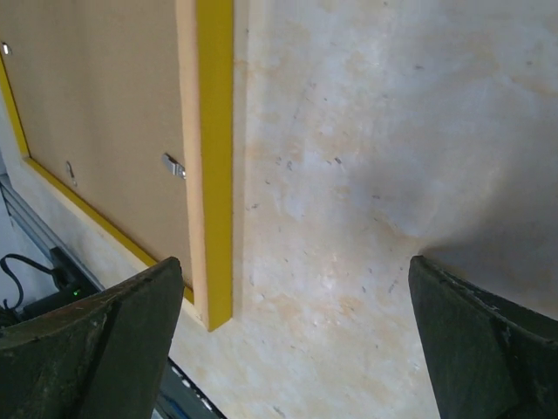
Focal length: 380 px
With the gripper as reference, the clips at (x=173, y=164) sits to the left.
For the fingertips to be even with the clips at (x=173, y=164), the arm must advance 9 cm.
